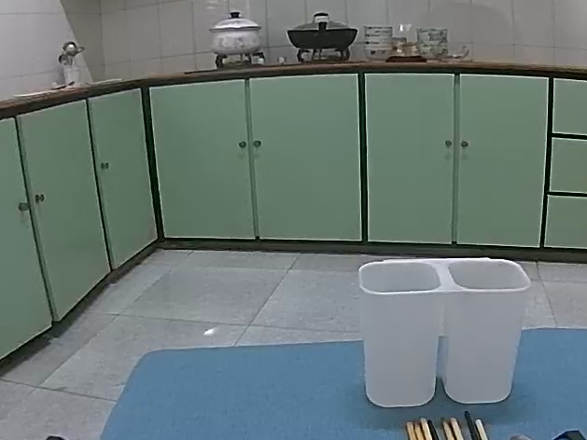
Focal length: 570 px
**In this wrist photo, which way must the container @ (393,323) be shifted sideways to sit at the horizontal centre?**
left

**Can you tell me if the container @ (393,323) is too wide for a gripper that opens to 0.1 meters? Answer yes or no.**
no

